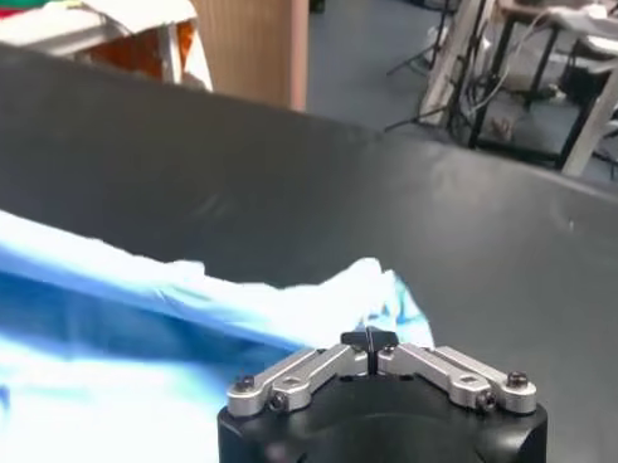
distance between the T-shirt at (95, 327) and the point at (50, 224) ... 6 inches
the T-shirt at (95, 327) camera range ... 12 inches
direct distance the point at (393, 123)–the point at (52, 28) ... 79 inches
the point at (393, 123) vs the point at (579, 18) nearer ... The point at (579, 18)
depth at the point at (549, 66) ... 136 inches
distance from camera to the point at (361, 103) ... 110 inches
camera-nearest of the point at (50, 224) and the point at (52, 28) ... The point at (50, 224)
